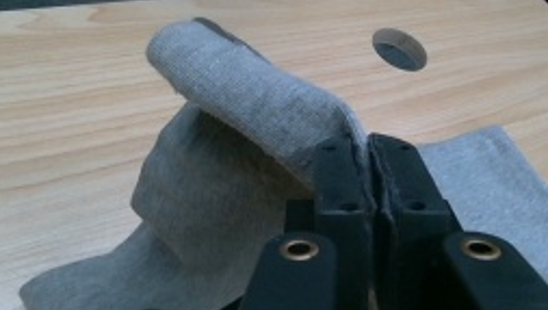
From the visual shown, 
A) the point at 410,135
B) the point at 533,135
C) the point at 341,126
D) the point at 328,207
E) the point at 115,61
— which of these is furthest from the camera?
the point at 533,135

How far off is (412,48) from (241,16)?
150mm

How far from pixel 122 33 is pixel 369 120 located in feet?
0.572

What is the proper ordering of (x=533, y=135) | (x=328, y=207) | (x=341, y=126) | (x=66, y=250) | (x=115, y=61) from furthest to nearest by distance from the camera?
1. (x=533, y=135)
2. (x=115, y=61)
3. (x=66, y=250)
4. (x=341, y=126)
5. (x=328, y=207)

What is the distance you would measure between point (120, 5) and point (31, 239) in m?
0.173

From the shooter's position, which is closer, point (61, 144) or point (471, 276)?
point (471, 276)

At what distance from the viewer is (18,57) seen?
28.4cm

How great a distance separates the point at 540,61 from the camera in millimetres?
427

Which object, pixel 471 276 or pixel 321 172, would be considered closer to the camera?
pixel 471 276

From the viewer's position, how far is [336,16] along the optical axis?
15.12 inches

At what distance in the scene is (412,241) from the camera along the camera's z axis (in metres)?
0.079

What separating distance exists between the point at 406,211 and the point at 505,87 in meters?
0.364

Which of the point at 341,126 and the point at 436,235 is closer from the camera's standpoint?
the point at 436,235

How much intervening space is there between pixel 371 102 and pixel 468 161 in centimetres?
8.0

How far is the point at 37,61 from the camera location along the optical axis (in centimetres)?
28.5

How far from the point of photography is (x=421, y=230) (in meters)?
0.078

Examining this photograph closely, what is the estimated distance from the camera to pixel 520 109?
0.377 metres

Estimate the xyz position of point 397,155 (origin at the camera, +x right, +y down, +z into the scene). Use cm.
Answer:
(2.7, 0.0, 9.9)

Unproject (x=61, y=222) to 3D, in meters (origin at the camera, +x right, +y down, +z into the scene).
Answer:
(-0.101, 0.032, 0.235)

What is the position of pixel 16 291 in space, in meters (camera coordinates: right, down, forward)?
(-0.111, 0.059, 0.213)

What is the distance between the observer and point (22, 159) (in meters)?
0.249

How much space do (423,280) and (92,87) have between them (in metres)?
0.250

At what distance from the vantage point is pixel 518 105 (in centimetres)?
38.0
